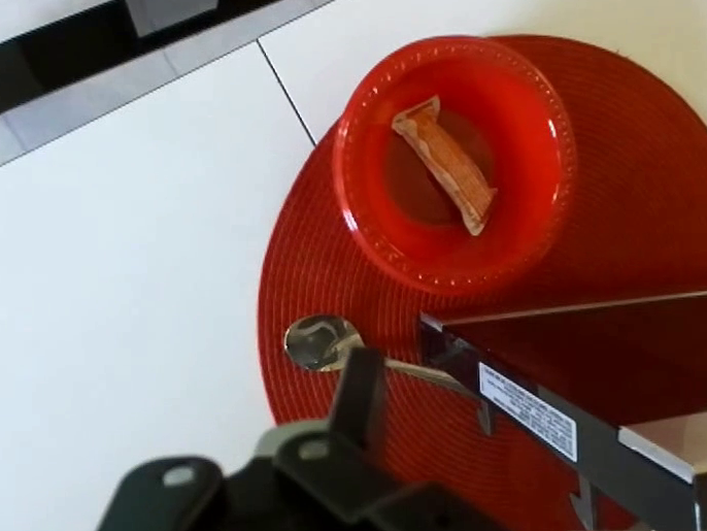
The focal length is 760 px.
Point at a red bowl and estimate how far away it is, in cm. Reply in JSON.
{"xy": [506, 118], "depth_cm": 46.9}
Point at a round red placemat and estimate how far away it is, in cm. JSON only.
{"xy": [657, 231], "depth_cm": 54.1}
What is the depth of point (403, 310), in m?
0.487
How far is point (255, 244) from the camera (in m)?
0.454
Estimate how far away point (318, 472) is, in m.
0.110
